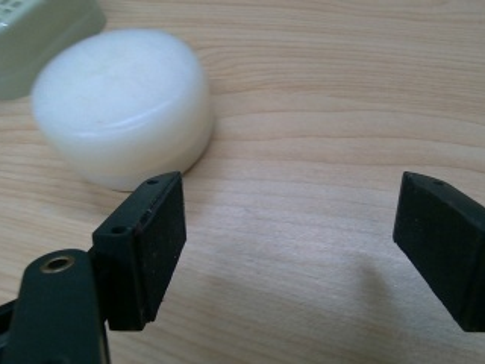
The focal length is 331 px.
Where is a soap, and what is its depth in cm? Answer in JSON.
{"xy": [123, 106], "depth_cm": 11.2}
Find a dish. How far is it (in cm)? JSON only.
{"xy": [14, 38], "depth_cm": 15.6}
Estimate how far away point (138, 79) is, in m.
0.117
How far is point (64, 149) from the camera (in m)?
0.113
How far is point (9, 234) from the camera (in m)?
0.130
